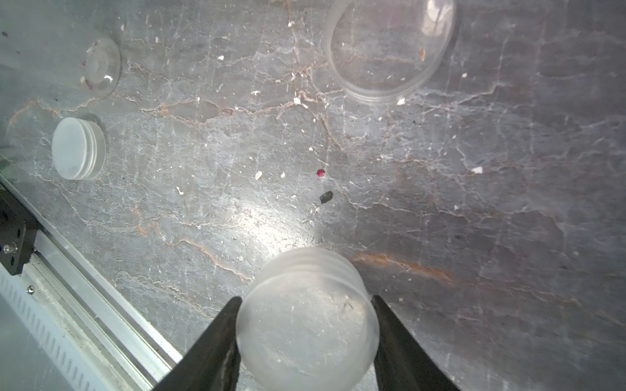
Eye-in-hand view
what is distance of pixel (410, 114) to the camera
A rough figure will do. Don't use digits.
Twelve centimetres
Need the camera-distance difference: pixel (123, 287) minus pixel (487, 215). A rough figure will do. Don't use digits.
Nine centimetres
If I'm looking through this camera, how far away is pixel (529, 355)? A rough figure will do. Don't use digits.
Eleven centimetres
What's the camera depth reading for pixel (494, 242)? A rough figure will do. Don't use digits.
Eleven centimetres
What is the distance between the camera and pixel (336, 232)? A rough figure will do. Don't use digits.
Fourteen centimetres
Need depth of pixel (533, 279) from the camera. A rough figure will do. Don't use digits.
Eleven centimetres
Distance of pixel (123, 287) relative to pixel (336, 232)? A rough figure will do. Don't use digits.
Twenty-one centimetres
